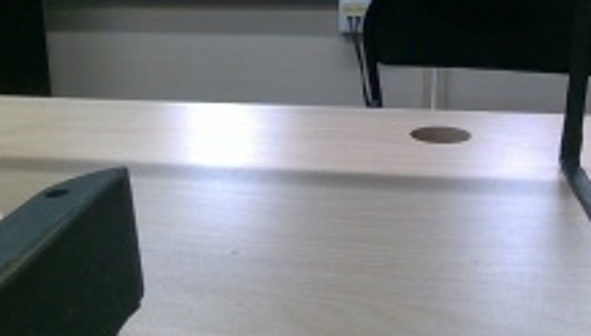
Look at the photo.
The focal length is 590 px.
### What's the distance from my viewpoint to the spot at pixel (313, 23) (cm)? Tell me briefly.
From the viewpoint of this photo, the spot at pixel (313, 23) is 159.8 centimeters away.

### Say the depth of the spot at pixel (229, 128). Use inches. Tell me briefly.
The range from the camera to the spot at pixel (229, 128) is 21.4 inches.

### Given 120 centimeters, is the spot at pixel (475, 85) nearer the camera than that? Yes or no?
No.

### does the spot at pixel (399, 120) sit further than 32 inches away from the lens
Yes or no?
No.

